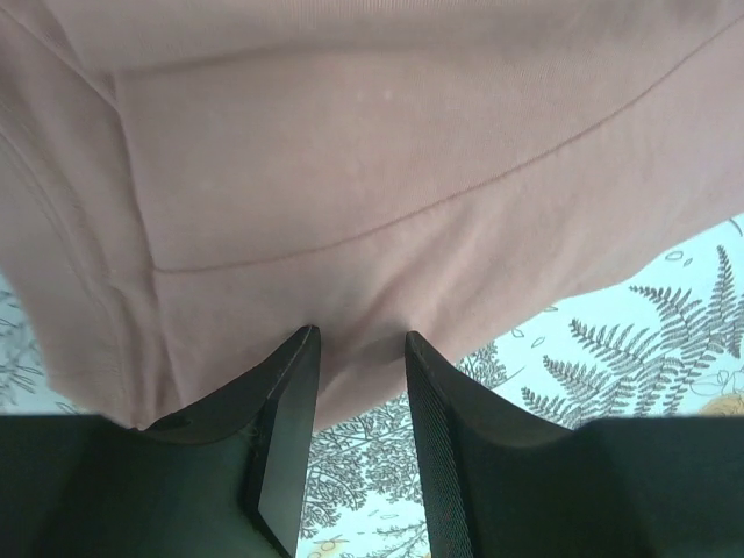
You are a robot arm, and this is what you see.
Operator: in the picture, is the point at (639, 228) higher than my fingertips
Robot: Yes.
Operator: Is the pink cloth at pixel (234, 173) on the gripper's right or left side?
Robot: From what I can see, left.
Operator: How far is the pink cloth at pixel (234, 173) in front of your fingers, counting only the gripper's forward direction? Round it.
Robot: About 2 centimeters along the axis.
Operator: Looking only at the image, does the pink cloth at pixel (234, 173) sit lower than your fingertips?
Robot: No.
